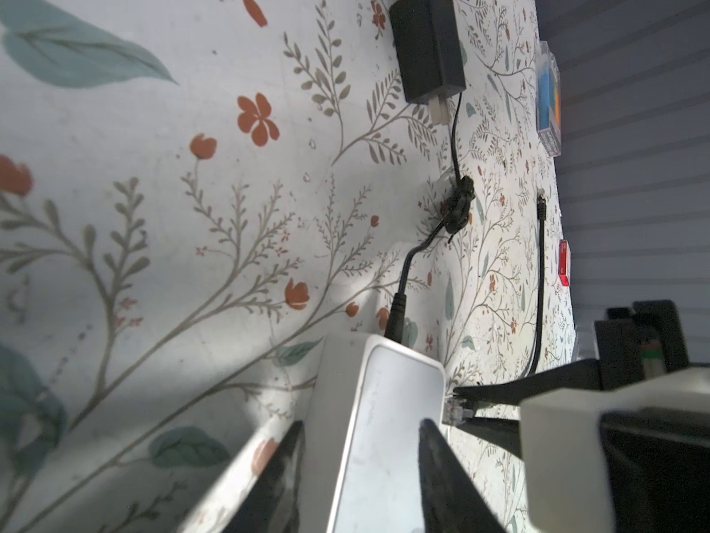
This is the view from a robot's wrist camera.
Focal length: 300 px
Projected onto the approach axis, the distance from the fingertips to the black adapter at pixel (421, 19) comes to 13.9 cm.
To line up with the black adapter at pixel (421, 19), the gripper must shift right.
